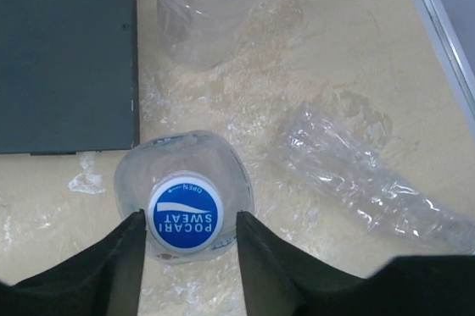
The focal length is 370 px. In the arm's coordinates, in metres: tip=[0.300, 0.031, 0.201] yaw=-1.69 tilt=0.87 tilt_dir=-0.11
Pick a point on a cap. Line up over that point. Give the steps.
Cap: at (184, 213)
Where the gripper would land: (191, 224)
Offset right in the image ≈ -0.003 m
Offset up in the image ≈ 0.005 m
Image right, in the arm's axes = (cos(yaw), sin(yaw)) = (cos(-1.69), sin(-1.69)) = (-0.119, -0.993)
Image up, in the arm's axes = (-sin(yaw), cos(yaw)) = (0.993, -0.119)
Move = offset right × image right + offset up × image up = -0.003 × (-0.119, -0.993) + 0.005 × (0.993, -0.119) = (0.005, 0.002) m
New position = tip + move = (0.300, 0.031) + (0.005, 0.002) = (0.305, 0.033) m
Length of the move = √(0.005² + 0.002²) = 0.005 m
Lined up before moving (within 0.02 m)? 0.005 < 0.02, so yes
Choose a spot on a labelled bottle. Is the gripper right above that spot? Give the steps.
Labelled bottle: at (334, 163)
Where the gripper would land: (191, 224)
Offset right in the image ≈ 0.126 m
Offset up in the image ≈ 0.033 m
Image right, in the arm's axes = (cos(yaw), sin(yaw)) = (cos(-1.69), sin(-1.69)) = (-0.119, -0.993)
Image up, in the arm's axes = (-sin(yaw), cos(yaw)) = (0.993, -0.119)
Move = offset right × image right + offset up × image up = 0.126 × (-0.119, -0.993) + 0.033 × (0.993, -0.119) = (0.018, -0.129) m
New position = tip + move = (0.300, 0.031) + (0.018, -0.129) = (0.318, -0.098) m
Length of the move = √(0.018² + (-0.129)²) = 0.130 m
Lined up (within 0.02 m)? 0.130 ≥ 0.02, so no
